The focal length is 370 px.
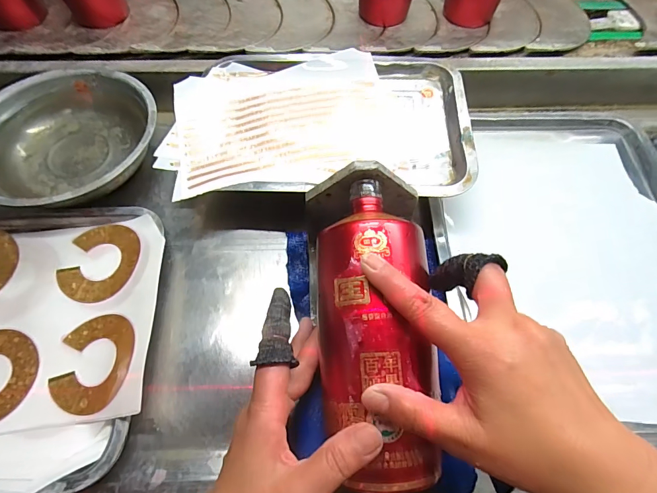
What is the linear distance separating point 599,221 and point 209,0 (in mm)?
612

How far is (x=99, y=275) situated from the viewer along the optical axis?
370 mm

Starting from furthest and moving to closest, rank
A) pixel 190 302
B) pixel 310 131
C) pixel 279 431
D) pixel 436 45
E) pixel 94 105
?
pixel 436 45 > pixel 94 105 > pixel 310 131 > pixel 190 302 > pixel 279 431

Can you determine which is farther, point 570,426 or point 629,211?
point 629,211

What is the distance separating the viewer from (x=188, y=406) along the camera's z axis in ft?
1.052

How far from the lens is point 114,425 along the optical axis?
0.301 meters

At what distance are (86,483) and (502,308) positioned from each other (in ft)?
1.054

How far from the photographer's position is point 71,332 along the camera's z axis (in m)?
0.346

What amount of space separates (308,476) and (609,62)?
0.619m

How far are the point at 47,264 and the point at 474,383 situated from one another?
0.409 m

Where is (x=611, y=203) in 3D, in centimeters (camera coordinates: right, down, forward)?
(33.0, -5.0, 43.4)

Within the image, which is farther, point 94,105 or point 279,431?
point 94,105

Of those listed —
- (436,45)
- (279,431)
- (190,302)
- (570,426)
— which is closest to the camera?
(570,426)

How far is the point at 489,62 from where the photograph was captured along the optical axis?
492 mm

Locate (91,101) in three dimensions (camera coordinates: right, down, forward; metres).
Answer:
(-0.296, -0.181, 0.466)

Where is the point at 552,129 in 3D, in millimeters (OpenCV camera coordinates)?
(298, -155, 495)

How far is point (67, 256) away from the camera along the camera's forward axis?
0.381 meters

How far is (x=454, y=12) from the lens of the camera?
21.53 inches

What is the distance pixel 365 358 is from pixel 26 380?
308 mm

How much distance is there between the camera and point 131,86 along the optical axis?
0.448 meters

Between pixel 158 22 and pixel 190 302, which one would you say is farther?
pixel 158 22

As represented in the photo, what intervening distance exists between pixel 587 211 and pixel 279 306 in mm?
388

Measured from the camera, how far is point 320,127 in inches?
16.61
